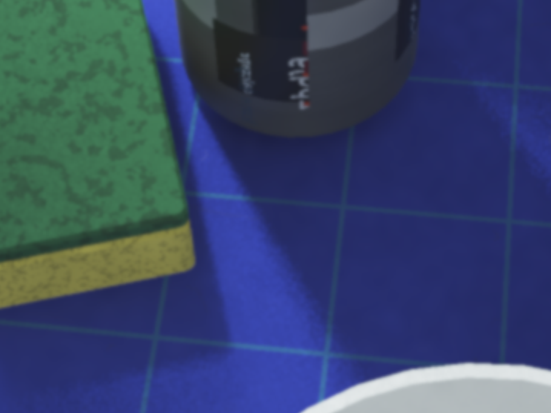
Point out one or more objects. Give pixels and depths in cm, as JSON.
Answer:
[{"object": "sponge", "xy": [48, 126], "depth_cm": 41.5}]

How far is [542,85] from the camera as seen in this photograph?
452mm

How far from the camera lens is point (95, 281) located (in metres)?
0.418

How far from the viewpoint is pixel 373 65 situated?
0.422 m

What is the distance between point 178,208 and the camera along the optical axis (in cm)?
40.2

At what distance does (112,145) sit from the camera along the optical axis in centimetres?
41.2

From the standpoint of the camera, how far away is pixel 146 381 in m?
0.409

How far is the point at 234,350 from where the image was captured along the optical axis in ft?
1.355

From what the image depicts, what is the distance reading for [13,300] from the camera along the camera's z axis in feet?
1.367
